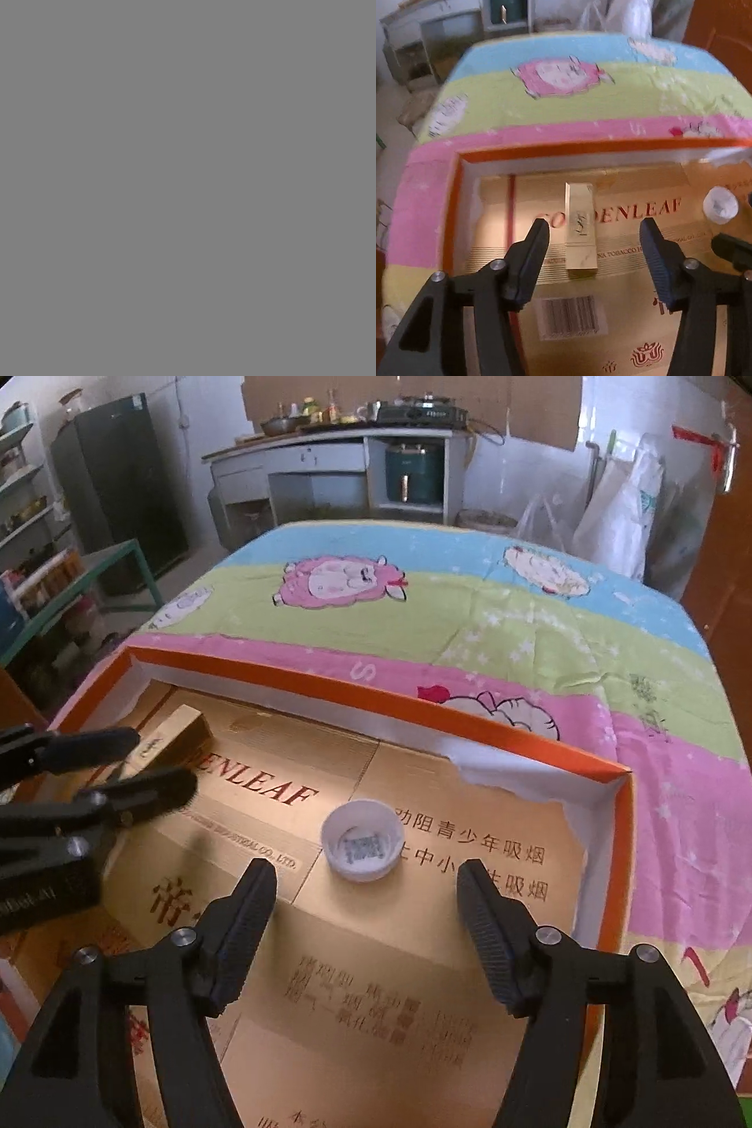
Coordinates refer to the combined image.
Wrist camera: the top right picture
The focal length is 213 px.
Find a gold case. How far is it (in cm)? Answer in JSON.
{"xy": [580, 230], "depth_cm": 12.3}
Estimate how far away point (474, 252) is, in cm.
12.2
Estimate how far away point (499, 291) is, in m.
0.062
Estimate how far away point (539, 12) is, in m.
1.357
